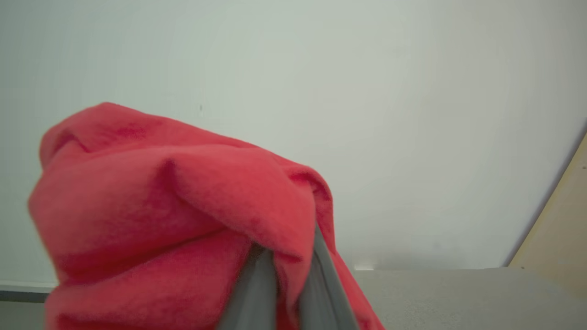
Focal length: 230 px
Seen from the camera, of the surface at [456, 222] and the surface at [396, 126] the further one is the surface at [456, 222].
Seen from the camera, of the surface at [46, 58] and the pale wall at [412, 115] the further one is the pale wall at [412, 115].
Seen from the camera, of the surface at [364, 197] and the surface at [232, 131] the further one is the surface at [364, 197].
The distance from the camera to the surface at [254, 103] is 50.1 cm.
The camera sees the surface at [246, 69] at a depth of 47.6 cm.
